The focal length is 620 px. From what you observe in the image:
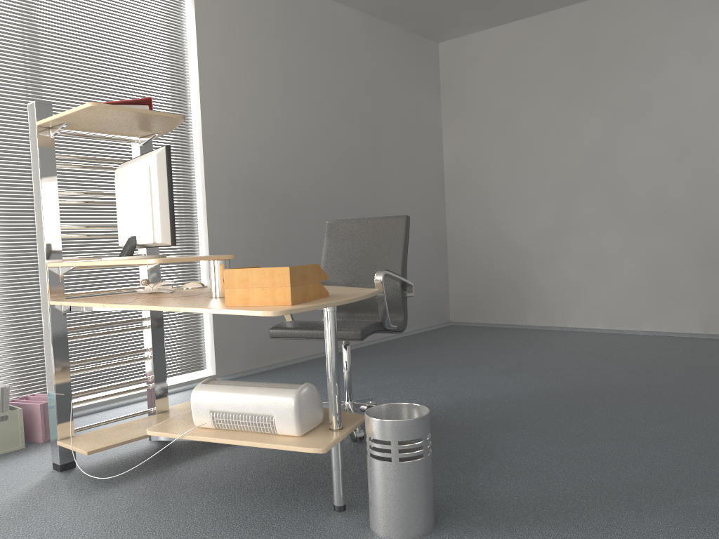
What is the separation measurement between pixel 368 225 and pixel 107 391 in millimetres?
1966

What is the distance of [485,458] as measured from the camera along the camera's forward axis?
256 cm

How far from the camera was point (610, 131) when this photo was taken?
553cm

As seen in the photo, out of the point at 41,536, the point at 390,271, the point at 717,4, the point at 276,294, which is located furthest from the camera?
the point at 717,4

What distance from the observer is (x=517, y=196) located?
20.1 feet

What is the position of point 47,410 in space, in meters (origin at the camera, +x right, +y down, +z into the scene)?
(-1.56, 0.71, 3.12)

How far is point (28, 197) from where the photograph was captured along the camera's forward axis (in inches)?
135

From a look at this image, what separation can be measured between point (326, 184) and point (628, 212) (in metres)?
2.66

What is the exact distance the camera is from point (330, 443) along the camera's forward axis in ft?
6.46

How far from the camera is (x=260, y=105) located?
4659mm

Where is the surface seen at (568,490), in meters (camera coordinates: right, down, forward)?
(0.74, 0.78, 2.20)

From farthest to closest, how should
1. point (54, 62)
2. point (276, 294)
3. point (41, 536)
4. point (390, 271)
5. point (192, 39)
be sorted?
point (192, 39) > point (54, 62) > point (390, 271) > point (41, 536) > point (276, 294)

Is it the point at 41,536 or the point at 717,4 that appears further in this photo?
the point at 717,4

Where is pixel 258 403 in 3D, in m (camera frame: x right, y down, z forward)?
(-0.34, 0.45, 2.08)

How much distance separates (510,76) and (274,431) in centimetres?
501

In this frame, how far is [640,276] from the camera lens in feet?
17.8

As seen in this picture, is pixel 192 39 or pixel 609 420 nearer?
pixel 609 420

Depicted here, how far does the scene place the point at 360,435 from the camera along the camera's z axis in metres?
2.85

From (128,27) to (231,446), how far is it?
2.70 m

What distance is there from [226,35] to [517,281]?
355cm

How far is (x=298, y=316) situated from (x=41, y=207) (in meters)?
2.57

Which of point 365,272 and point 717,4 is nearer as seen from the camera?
point 365,272

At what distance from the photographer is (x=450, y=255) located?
21.8 feet
